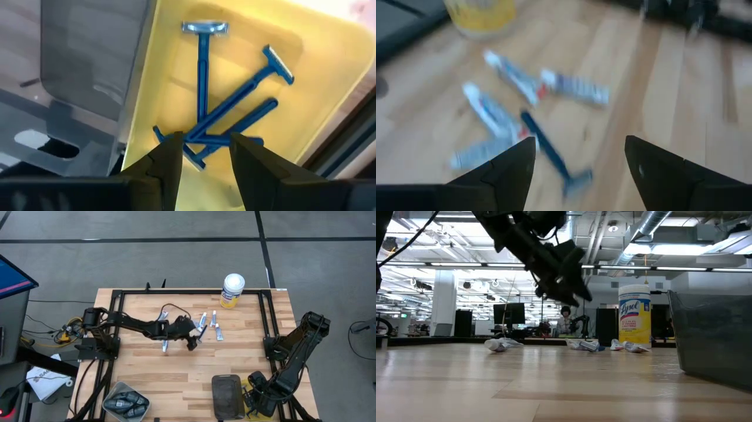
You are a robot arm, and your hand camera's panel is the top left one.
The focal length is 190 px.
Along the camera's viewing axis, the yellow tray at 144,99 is 8.1 inches out.
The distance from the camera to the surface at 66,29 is 7.6 inches.
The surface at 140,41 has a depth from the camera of 7.3 inches.
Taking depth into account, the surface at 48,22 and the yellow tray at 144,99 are 4.8 inches apart.
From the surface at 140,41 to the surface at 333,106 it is 7.9 inches.
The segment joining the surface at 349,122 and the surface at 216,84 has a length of 5.4 inches.
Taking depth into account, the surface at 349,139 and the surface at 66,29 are 11.9 inches apart.
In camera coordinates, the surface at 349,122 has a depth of 7.4 inches.
